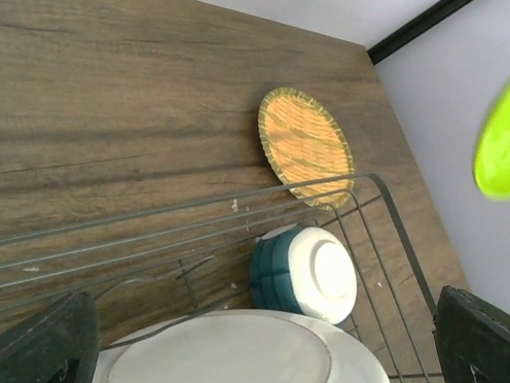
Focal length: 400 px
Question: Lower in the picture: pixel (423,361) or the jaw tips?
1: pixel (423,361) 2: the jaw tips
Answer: 1: pixel (423,361)

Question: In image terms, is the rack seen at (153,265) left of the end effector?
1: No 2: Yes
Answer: 2: Yes

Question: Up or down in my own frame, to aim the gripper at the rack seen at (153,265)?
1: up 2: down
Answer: 2: down

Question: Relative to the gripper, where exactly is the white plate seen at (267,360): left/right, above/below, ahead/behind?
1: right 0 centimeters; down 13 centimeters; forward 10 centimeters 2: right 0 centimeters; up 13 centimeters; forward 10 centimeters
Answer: 1: right 0 centimeters; down 13 centimeters; forward 10 centimeters

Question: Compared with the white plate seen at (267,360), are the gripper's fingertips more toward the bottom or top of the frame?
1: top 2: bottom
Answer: 1: top

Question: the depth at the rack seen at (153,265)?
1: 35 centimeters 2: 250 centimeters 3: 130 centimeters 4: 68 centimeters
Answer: 1: 35 centimeters

